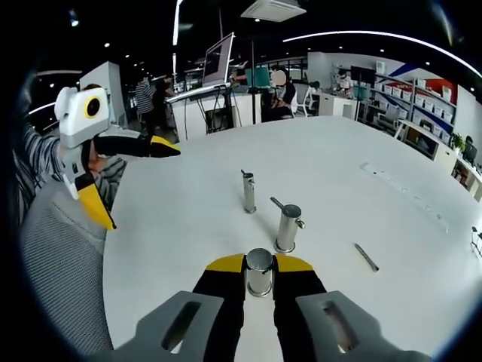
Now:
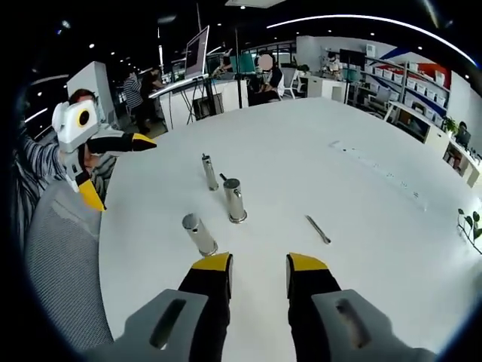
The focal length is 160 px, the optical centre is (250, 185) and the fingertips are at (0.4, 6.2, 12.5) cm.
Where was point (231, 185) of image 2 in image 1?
[292, 214]
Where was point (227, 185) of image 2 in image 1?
[286, 212]
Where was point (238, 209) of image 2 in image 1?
[289, 239]
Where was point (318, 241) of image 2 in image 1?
[366, 269]
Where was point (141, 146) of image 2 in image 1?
[160, 152]
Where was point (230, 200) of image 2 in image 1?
[286, 229]
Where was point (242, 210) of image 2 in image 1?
[292, 241]
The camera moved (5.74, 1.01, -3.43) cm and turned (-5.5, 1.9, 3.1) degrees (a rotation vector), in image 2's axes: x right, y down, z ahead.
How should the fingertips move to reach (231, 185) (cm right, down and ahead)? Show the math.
Match in image 1: (292, 214)
Lens distortion: small
Corrected for the turn = (292, 214) rotated by (5.5, -1.9, -3.1) degrees = (287, 196)
Parallax in x = 287 - 231 = 56 px
Pixels from centre = 287 - 250 = 37 px
Depth = (focal length * move right - pixels from centre * move ahead) / parallax = (160 * 5.74 - 37 * (-3.43)) / 56 = (918.4 - (-126.91)) / 56 = 1045.31 / 56 = 18.7 cm
Right of the camera = (x - centre x) * depth / focal length = (231 - 250) * 18.7 / 160 = -2.2 cm
Down from the camera = (y - centre y) * depth / focal length = (185 - 185) * 18.7 / 160 = 0.0 cm
From the fingertips = (right, down, depth) - fingertips = (-2.2, 0.0, 18.7) - (0.4, 6.2, 12.5) = (-2.6, -6.2, 6.2) cm
Would closing now pinch that exact spot? no
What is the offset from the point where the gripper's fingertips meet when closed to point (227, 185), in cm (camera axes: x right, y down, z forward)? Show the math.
Match in image 1: (286, 212)
Lens distortion: small
Corrected for the turn = (286, 212) rotated by (5.5, -1.9, -3.1) degrees = (281, 194)
Parallax in x = 281 - 227 = 54 px
Pixels from centre = 281 - 250 = 31 px
Depth = (focal length * move right - pixels from centre * move ahead) / parallax = (160 * 5.74 - 31 * (-3.43)) / 54 = (918.4 - (-106.33)) / 54 = 1024.73 / 54 = 19.0 cm
Right of the camera = (x - centre x) * depth / focal length = (227 - 250) * 19.0 / 160 = -2.7 cm
Down from the camera = (y - centre y) * depth / focal length = (185 - 185) * 19.0 / 160 = 0.0 cm
From the fingertips = (right, down, depth) - fingertips = (-2.7, 0.0, 19.0) - (0.4, 6.2, 12.5) = (-3.1, -6.2, 6.5) cm
Would closing now pinch that exact spot? no
